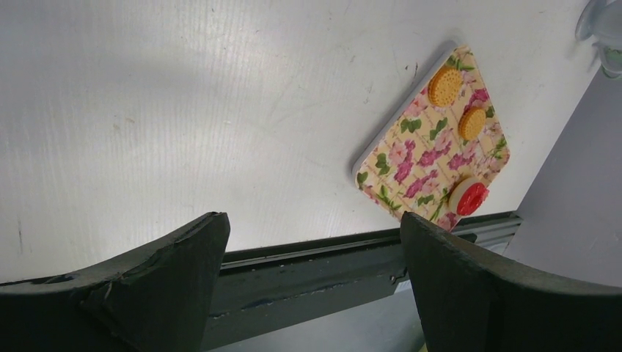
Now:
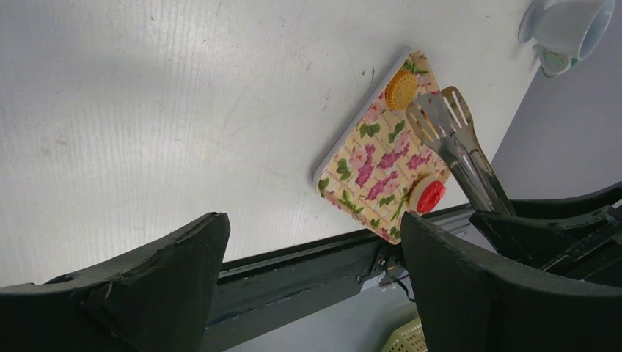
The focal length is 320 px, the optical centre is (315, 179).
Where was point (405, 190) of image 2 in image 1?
[445, 190]
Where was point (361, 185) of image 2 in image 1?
[399, 182]
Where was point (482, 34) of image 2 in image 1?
[534, 31]
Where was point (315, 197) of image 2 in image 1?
[353, 190]
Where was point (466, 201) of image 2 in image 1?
[512, 209]
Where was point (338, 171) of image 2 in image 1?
[377, 165]
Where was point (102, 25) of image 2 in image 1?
[170, 15]
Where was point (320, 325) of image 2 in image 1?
[351, 323]
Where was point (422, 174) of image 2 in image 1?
[464, 176]
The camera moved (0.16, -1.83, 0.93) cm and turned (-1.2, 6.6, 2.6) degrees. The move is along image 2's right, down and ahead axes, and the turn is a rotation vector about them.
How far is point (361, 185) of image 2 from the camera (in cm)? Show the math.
Match in image 1: (399, 182)
Lens distortion: small
Corrected for the turn = (399, 182) rotated by (1.2, -6.6, -2.6) degrees = (361, 172)
Parallax in y = 172 - 185 = -13 px
Pixels from centre = 172 - 179 = -7 px
Depth = (focal length * move down - pixels from centre * move ahead) / parallax = (320 * (-1.83) - (-7) * 0.93) / (-13) = (-585.6 - (-6.51)) / (-13) = -579.09 / (-13) = 44.5 cm
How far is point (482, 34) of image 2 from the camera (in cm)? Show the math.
Match in image 1: (534, 31)
Lens distortion: small
Corrected for the turn = (534, 31) rotated by (1.2, -6.6, -2.6) degrees = (479, 25)
Parallax in y = 25 - 34 = -9 px, too small to triangulate
Estimated depth ≈ 46.6 cm
